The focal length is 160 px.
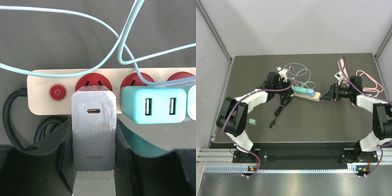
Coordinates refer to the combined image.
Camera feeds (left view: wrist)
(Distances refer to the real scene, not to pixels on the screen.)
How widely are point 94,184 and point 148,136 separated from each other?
112 millimetres

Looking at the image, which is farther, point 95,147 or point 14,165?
point 95,147

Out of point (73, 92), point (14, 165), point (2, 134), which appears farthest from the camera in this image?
point (2, 134)

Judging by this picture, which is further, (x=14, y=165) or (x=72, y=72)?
(x=72, y=72)

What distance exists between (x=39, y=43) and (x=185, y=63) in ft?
0.818

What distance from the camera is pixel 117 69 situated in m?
0.154

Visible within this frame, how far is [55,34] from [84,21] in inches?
1.80

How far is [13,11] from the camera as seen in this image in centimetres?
18.4

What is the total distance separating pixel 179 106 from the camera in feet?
0.375

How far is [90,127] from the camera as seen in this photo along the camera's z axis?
10.5cm

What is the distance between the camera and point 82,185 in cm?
21.8

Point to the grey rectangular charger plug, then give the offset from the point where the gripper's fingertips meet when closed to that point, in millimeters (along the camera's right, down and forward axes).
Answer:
(94, 130), offset (1, 2, -44)

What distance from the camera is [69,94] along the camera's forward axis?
153 mm

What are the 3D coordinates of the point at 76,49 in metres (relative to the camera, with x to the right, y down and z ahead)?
(-0.030, -0.066, 0.213)

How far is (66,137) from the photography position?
9.3 cm

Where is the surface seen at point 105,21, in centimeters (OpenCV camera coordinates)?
(1.0, -11.1, 22.9)

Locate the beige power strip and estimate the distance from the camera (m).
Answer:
(42, 98), 0.152 m

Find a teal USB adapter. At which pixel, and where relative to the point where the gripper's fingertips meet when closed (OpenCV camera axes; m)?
[152, 106], offset (0.042, -0.013, -0.035)

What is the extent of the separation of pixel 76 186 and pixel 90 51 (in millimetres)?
186

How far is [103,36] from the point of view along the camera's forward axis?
0.228 metres
